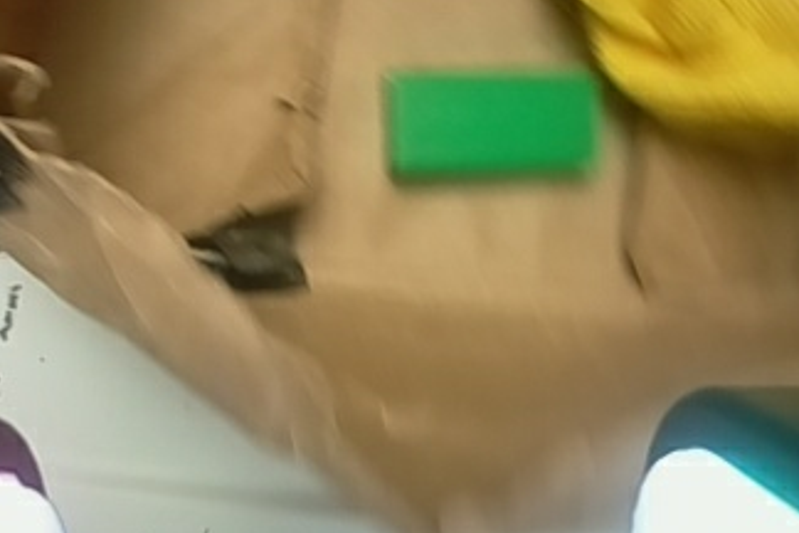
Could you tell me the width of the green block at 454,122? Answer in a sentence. Width-wise, the green block at 454,122 comes in at 1.2 inches.
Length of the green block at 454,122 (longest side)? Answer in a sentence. Physically, the green block at 454,122 is about 2.4 inches in length.
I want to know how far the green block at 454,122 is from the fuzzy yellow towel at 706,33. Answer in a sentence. The distance of the green block at 454,122 from the fuzzy yellow towel at 706,33 is about 2.8 inches.
